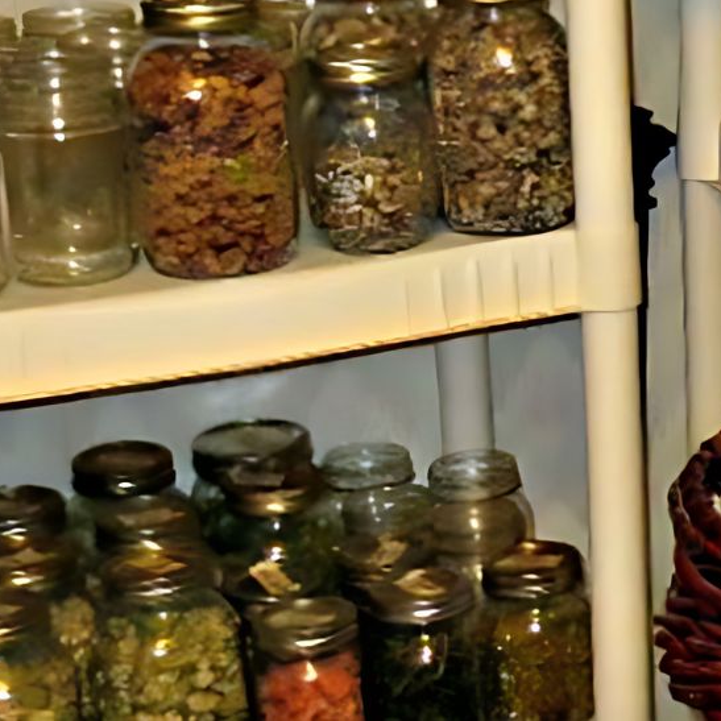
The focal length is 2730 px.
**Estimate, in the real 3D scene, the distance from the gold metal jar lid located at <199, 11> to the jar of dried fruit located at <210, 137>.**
About 0.08 meters.

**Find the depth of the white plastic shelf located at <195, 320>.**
About 1.63 meters.

